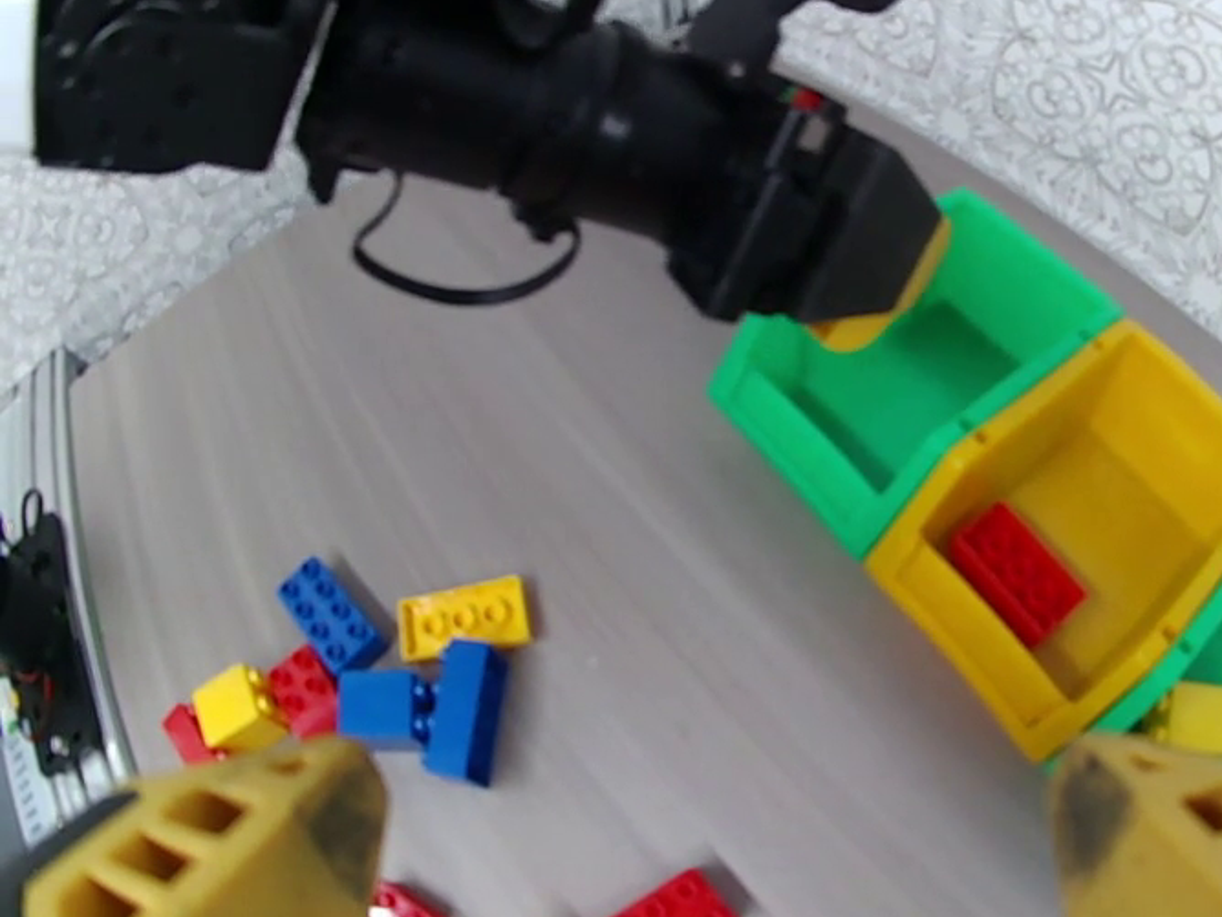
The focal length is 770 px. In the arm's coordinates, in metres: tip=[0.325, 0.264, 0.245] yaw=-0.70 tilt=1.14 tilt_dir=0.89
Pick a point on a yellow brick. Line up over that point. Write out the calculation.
Yellow brick: at (485, 612)
Where the gripper would land: (759, 880)
Gap right in the image ≈ -0.126 m
Gap up in the image ≈ 0.121 m
Image right, in the arm's axes = (cos(yaw), sin(yaw)) = (cos(-0.70), sin(-0.70)) = (0.765, -0.644)
Image up, in the arm's axes = (-sin(yaw), cos(yaw)) = (0.644, 0.765)
Move = gap right * image right + gap up * image up = -0.126 * (0.765, -0.644) + 0.121 * (0.644, 0.765) = (-0.018, 0.174) m
Target = tip + move = (0.325, 0.264) + (-0.018, 0.174) = (0.307, 0.438) m
Length of the move = sqrt((-0.018)^2 + 0.174^2) = 0.175 m
Lined up already (within 0.02 m)? 0.175 >= 0.02, so no
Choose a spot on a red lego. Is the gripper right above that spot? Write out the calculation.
Red lego: at (997, 555)
Where the gripper would land: (759, 880)
Gap right in the image ≈ 0.114 m
Gap up in the image ≈ 0.136 m
Image right, in the arm's axes = (cos(yaw), sin(yaw)) = (cos(-0.70), sin(-0.70)) = (0.765, -0.644)
Image up, in the arm's axes = (-sin(yaw), cos(yaw)) = (0.644, 0.765)
Move = gap right * image right + gap up * image up = 0.114 * (0.765, -0.644) + 0.136 * (0.644, 0.765) = (0.175, 0.031) m
Target = tip + move = (0.325, 0.264) + (0.175, 0.031) = (0.500, 0.295) m
Length of the move = sqrt(0.175^2 + 0.031^2) = 0.178 m
Lined up (within 0.02 m)? 0.178 >= 0.02, so no
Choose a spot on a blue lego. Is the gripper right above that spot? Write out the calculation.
Blue lego: at (322, 608)
Where the gripper would land: (759, 880)
Gap right in the image ≈ -0.213 m
Gap up in the image ≈ 0.113 m
Image right, in the arm's axes = (cos(yaw), sin(yaw)) = (cos(-0.70), sin(-0.70)) = (0.765, -0.644)
Image up, in the arm's axes = (-sin(yaw), cos(yaw)) = (0.644, 0.765)
Move = gap right * image right + gap up * image up = -0.213 * (0.765, -0.644) + 0.113 * (0.644, 0.765) = (-0.090, 0.224) m
Target = tip + move = (0.325, 0.264) + (-0.090, 0.224) = (0.235, 0.488) m
Length of the move = sqrt((-0.090)^2 + 0.224^2) = 0.241 m
Lined up (within 0.02 m)? 0.241 >= 0.02, so no
